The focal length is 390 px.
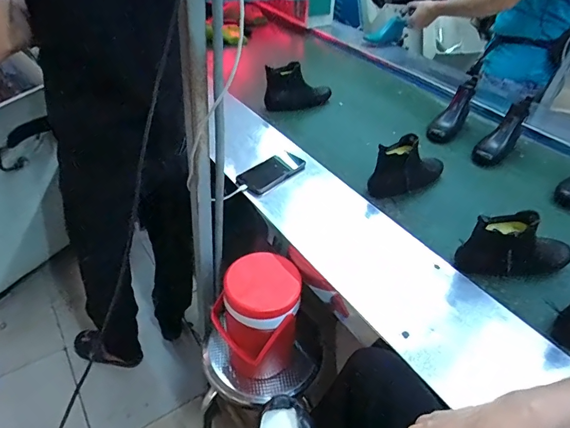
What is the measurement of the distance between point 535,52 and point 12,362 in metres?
2.33

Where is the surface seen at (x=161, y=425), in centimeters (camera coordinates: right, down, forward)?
(-38.8, 66.3, 122.9)

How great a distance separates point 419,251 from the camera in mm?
780

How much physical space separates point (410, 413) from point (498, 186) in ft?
2.53

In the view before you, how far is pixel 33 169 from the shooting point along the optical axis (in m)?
1.35

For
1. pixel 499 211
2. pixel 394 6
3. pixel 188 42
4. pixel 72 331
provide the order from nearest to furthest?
pixel 188 42, pixel 499 211, pixel 72 331, pixel 394 6

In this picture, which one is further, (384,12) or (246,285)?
(384,12)

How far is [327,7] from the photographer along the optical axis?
6.730 feet

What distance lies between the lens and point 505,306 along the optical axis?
69.8 cm

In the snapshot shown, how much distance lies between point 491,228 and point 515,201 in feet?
1.41

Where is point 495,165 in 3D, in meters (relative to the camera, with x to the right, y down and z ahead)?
(0.611, -0.140, 1.138)

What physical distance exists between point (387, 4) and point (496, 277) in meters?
1.92

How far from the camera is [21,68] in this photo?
106.8cm

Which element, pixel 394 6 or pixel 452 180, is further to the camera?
pixel 394 6

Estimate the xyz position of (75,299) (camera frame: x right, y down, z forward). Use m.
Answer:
(-0.837, 0.342, 1.567)

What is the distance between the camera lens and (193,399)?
1.27m

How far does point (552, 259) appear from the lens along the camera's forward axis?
0.81 metres

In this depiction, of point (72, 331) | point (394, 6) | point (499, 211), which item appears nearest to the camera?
point (499, 211)

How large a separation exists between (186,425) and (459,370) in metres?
0.94

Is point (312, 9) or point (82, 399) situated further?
point (312, 9)

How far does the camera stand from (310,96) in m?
1.30

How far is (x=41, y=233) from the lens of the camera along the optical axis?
148.6 cm

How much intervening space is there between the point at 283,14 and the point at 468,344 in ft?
6.52
